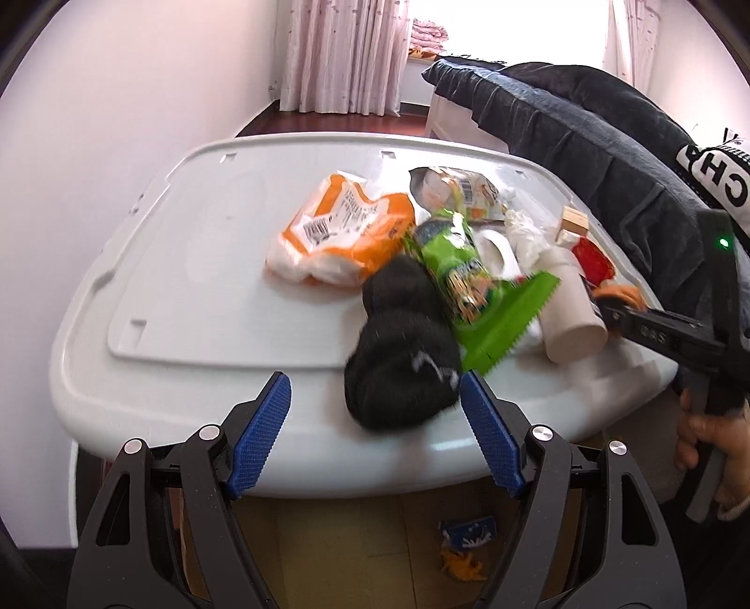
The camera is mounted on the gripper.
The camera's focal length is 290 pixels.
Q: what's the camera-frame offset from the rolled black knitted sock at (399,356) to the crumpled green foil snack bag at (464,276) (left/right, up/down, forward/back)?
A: 3.7 cm to the right / 3.7 cm up / 2.9 cm forward
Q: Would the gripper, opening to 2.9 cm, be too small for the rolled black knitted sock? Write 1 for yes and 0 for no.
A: 1
